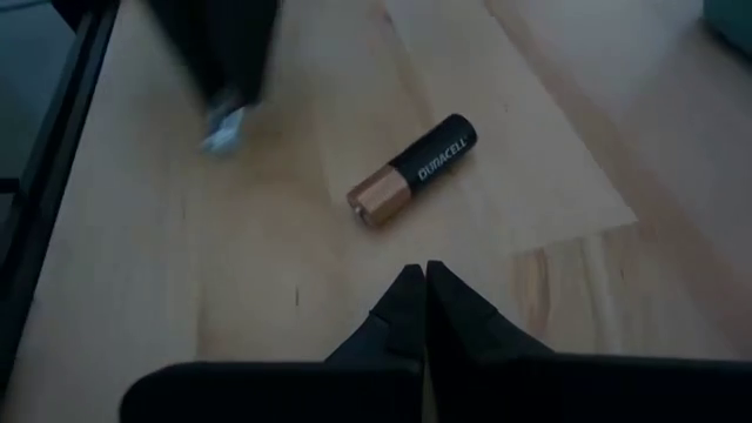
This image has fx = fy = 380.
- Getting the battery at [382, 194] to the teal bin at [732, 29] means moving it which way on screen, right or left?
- right
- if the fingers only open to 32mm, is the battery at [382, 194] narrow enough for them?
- yep
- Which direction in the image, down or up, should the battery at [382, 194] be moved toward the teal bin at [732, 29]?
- up
